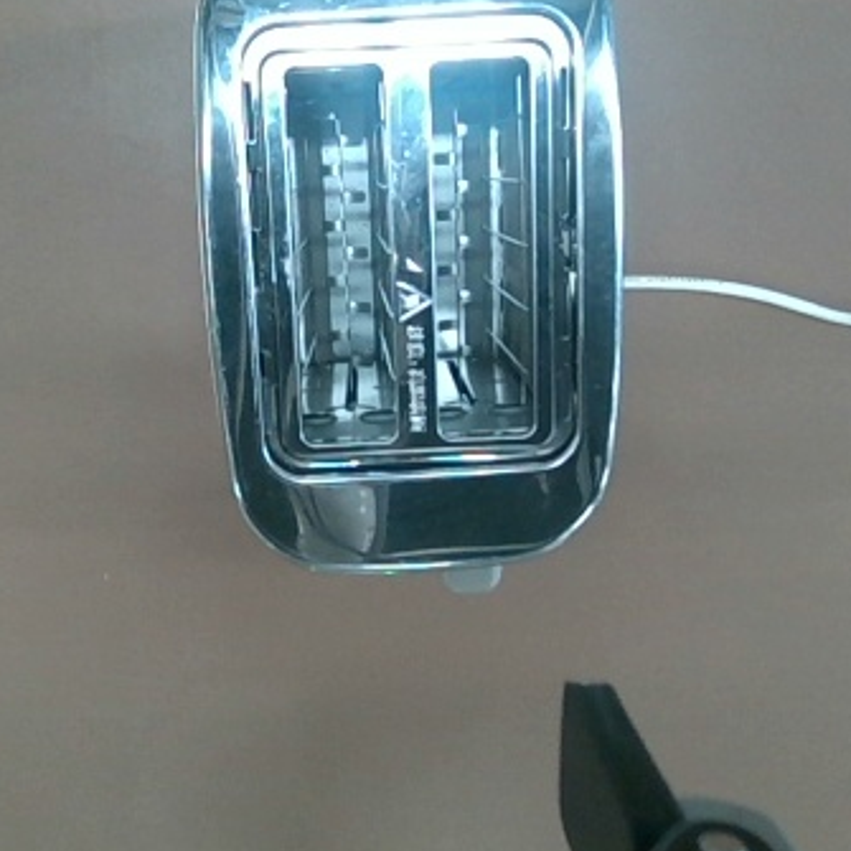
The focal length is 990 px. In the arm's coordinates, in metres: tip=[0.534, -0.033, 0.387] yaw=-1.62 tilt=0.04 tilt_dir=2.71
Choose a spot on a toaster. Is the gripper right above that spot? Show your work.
Toaster: at (405, 331)
Where the gripper would land: (325, 389)
Gap right in the image ≈ 0.031 m
Gap up in the image ≈ 0.033 m
Image right, in the arm's axes = (cos(yaw), sin(yaw)) = (cos(-1.62), sin(-1.62)) = (-0.049, -0.999)
Image up, in the arm's axes = (-sin(yaw), cos(yaw)) = (0.999, -0.049)
Move = gap right × image right + gap up × image up = 0.031 × (-0.049, -0.999) + 0.033 × (0.999, -0.049) = (0.031, -0.033) m
Goal = tip + move = (0.534, -0.033) + (0.031, -0.033) = (0.565, -0.066) m
Length of the move = √(0.031² + (-0.033)²) = 0.045 m
Lined up (within 0.02 m)? 0.045 ≥ 0.02, so no
